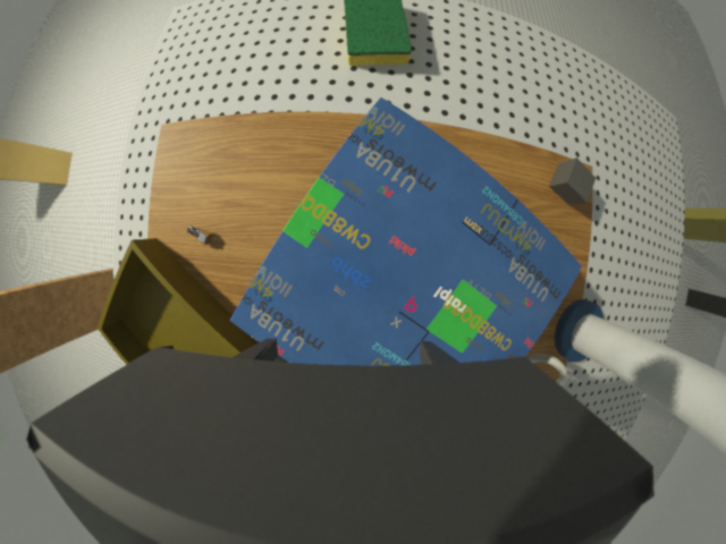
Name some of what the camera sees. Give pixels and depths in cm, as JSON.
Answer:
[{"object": "sponge", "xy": [377, 32], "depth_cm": 24.5}, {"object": "bin", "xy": [159, 314], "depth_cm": 31.4}, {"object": "cube", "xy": [572, 181], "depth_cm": 25.7}, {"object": "bolt", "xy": [203, 236], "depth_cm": 28.9}, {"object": "box", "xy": [406, 257], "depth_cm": 21.3}]

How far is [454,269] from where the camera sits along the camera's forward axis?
0.21 meters

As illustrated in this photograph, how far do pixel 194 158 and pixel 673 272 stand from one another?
0.83 meters

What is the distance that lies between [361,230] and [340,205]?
2.4 centimetres

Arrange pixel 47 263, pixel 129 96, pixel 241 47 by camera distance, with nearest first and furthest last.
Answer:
pixel 241 47 → pixel 129 96 → pixel 47 263

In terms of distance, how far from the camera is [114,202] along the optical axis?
1.10 metres

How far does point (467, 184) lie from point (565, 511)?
0.716ft

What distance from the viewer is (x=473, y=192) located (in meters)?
0.21

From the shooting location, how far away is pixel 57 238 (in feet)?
3.69

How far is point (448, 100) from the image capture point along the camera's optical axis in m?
0.28

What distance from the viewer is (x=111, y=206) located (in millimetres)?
1108

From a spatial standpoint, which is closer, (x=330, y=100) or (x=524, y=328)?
(x=524, y=328)

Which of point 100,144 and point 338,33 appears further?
point 100,144

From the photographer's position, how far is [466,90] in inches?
11.09

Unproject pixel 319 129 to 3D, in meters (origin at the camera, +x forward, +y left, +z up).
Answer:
(0.289, 0.049, 0.161)

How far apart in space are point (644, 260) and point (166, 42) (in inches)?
33.97

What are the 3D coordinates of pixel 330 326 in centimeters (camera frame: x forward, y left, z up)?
(22.0, 2.6, -4.3)

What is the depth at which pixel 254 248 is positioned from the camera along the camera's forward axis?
0.31 metres
